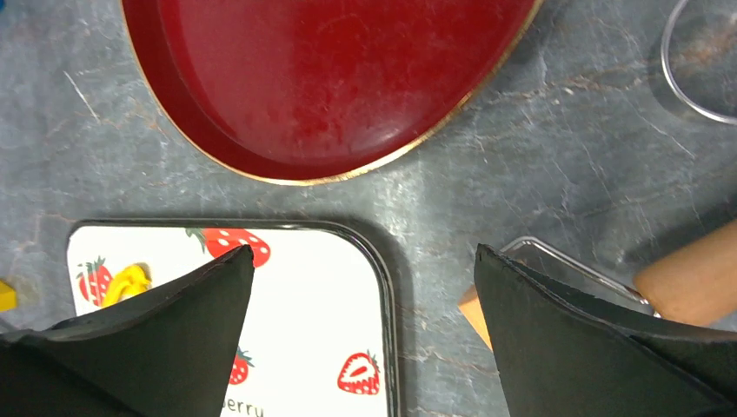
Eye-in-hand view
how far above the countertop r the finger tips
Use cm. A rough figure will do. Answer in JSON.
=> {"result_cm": 8}
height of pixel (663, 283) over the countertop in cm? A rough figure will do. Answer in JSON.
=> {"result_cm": 3}
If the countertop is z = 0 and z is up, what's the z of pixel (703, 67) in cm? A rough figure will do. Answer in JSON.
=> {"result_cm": 0}
